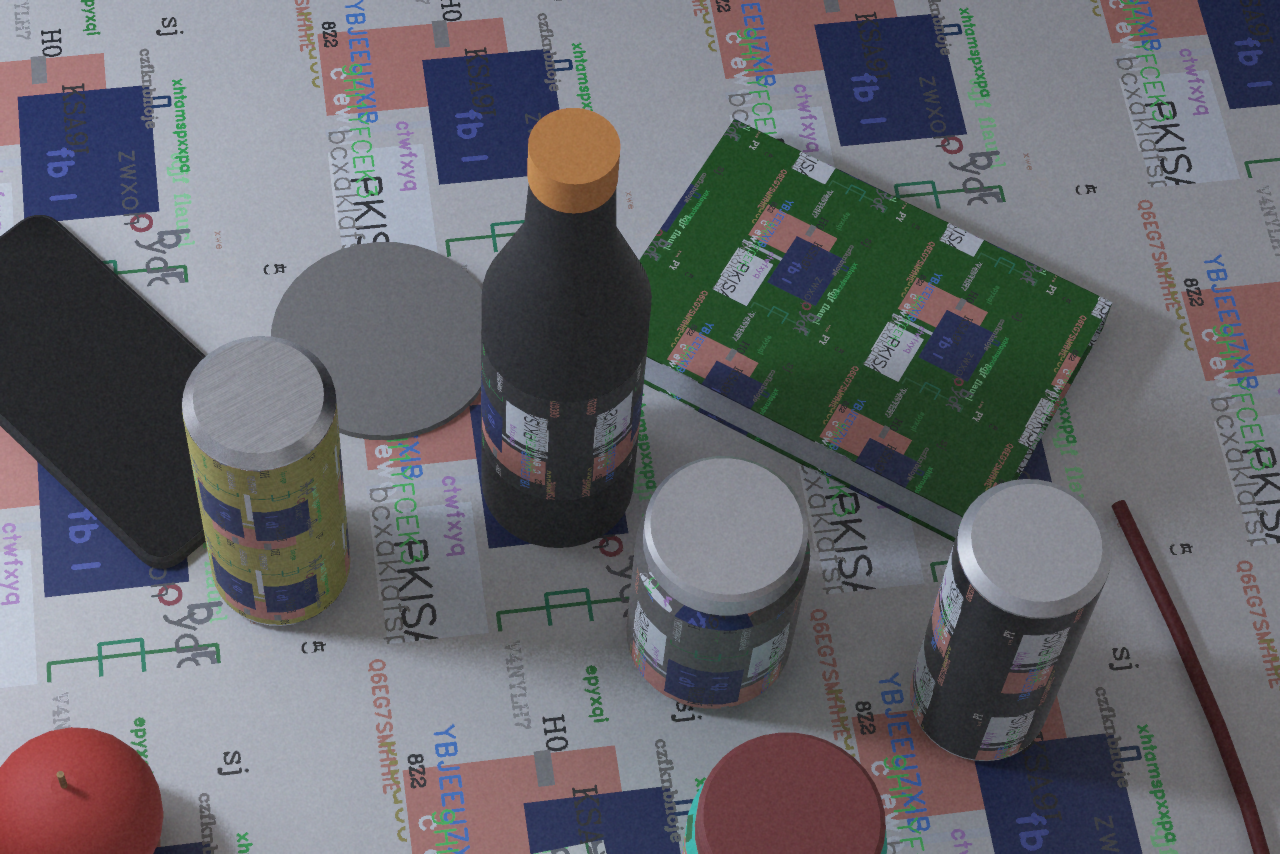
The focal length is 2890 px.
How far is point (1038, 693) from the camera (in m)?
1.035
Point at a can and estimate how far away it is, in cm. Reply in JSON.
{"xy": [269, 478], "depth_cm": 99.3}
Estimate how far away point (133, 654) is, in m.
1.092
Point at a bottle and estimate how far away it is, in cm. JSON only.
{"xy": [564, 345], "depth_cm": 99.5}
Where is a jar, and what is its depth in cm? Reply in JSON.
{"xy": [717, 582], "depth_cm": 101.3}
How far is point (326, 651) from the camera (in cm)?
109.7
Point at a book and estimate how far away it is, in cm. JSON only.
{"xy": [858, 330], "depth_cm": 115.1}
